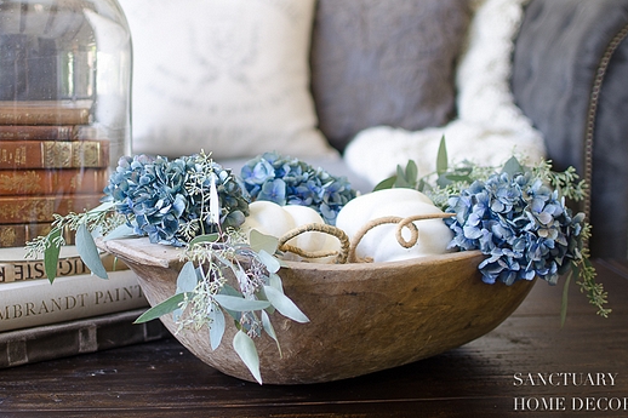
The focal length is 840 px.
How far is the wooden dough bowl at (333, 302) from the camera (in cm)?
61.0
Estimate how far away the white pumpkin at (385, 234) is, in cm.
65.7
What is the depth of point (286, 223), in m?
0.650
